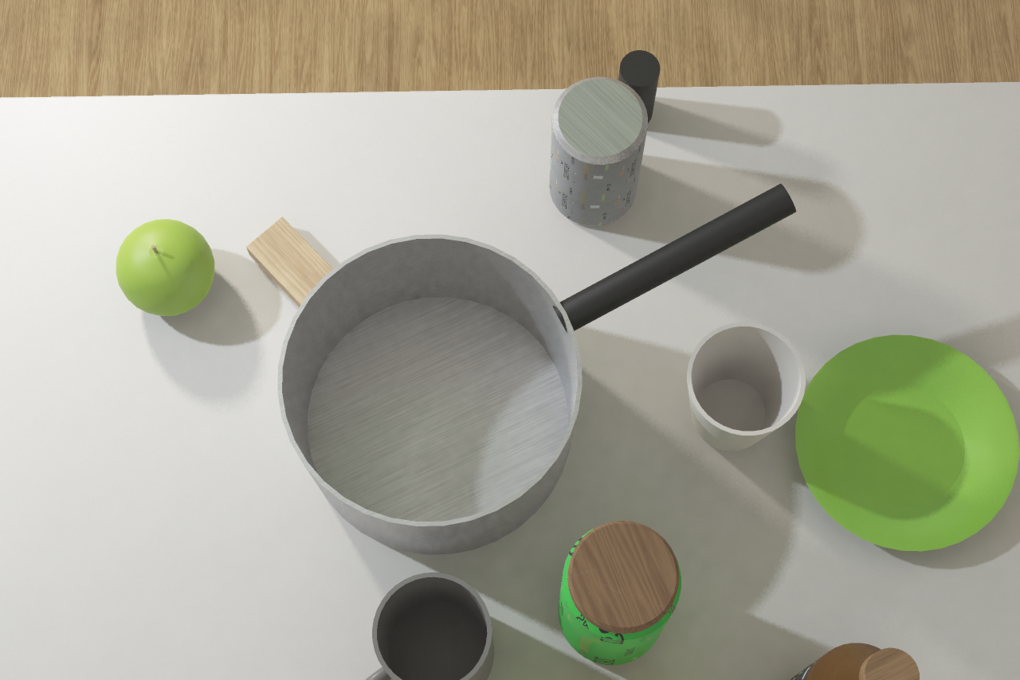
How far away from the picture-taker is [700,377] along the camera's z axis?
116.3cm

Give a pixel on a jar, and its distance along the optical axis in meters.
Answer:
[617,592], 1.003 meters

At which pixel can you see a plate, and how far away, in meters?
(907, 443), 1.185 meters

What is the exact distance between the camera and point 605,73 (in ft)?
6.543

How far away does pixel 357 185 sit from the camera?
125.3 centimetres

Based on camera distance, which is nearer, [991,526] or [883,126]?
[991,526]

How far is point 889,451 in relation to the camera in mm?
1183

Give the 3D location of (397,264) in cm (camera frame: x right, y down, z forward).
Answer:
(-7.8, -5.2, 115.1)

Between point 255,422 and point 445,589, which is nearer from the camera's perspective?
point 445,589

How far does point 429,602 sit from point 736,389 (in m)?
0.268

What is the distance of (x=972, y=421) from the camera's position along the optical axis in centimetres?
118.5

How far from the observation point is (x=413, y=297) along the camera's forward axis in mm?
1216

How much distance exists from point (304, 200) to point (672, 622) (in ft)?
1.362

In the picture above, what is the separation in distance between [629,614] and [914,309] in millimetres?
367

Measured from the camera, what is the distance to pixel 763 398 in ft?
3.908

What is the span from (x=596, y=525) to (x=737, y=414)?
13.0cm

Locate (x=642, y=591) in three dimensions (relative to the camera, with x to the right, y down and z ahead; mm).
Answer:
(80, 152, 1004)

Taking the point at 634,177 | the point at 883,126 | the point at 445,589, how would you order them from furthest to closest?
1. the point at 883,126
2. the point at 634,177
3. the point at 445,589

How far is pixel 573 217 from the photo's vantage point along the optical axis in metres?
1.231
